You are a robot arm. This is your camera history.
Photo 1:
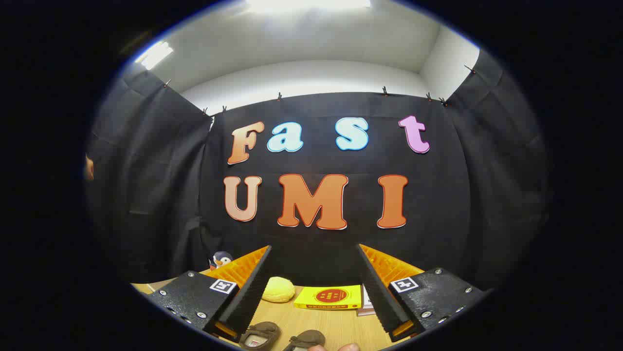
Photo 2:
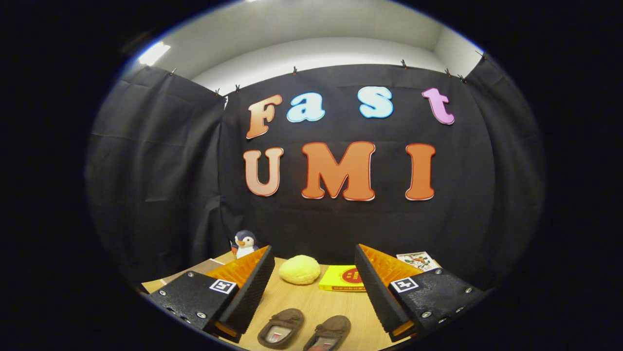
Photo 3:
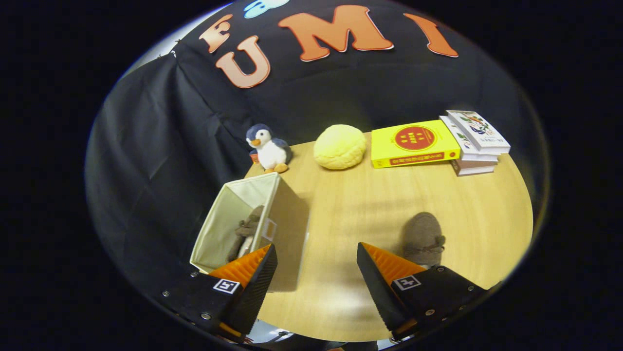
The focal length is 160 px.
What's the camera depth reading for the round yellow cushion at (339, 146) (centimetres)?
43

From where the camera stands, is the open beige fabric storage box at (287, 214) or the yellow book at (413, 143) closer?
open beige fabric storage box

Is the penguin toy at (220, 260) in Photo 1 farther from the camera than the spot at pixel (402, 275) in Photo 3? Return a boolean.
true

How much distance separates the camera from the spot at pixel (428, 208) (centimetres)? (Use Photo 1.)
69

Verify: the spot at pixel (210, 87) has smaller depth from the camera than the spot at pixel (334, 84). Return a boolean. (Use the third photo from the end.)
false

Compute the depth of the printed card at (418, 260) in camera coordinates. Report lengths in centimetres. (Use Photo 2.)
48

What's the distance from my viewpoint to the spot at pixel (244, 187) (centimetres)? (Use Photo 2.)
100

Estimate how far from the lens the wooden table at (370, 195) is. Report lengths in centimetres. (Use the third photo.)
40

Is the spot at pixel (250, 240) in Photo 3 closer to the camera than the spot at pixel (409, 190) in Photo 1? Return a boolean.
true

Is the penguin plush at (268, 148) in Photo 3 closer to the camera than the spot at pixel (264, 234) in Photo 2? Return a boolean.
true

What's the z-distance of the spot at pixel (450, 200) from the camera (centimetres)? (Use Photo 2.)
60

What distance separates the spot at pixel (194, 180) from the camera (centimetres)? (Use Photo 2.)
87

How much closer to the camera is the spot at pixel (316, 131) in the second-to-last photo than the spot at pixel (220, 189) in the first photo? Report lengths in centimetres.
15

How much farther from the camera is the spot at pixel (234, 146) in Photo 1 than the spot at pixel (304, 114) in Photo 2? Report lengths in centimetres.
18

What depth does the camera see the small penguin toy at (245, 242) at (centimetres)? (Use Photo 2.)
63

